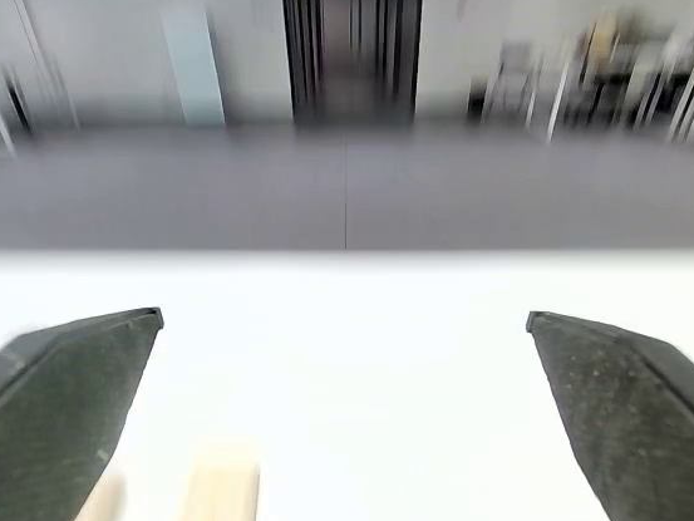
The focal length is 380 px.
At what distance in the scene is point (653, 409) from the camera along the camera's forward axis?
0.063 meters

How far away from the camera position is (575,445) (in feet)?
0.256

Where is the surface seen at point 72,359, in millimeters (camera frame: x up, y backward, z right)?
(-18, -69, -51)

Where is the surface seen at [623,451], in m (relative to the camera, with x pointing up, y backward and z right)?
(-0.035, -0.067, 0.050)

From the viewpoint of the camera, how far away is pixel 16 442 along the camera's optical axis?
0.197ft

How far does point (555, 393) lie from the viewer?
0.287 ft

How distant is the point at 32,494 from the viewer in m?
0.062

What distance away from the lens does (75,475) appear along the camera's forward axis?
68mm

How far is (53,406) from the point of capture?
2.54 inches

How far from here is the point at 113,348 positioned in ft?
0.267

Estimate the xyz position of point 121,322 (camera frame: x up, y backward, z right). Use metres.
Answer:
(-0.014, -0.086, -0.052)

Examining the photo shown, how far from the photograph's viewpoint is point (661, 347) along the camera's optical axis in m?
0.066
